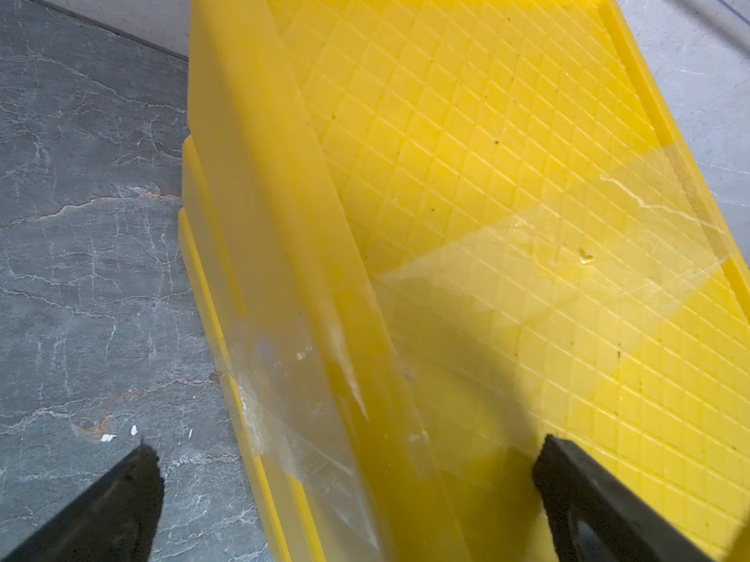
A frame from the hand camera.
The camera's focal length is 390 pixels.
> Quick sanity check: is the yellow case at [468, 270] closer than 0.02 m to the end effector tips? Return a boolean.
false
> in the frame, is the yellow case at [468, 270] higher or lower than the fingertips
higher
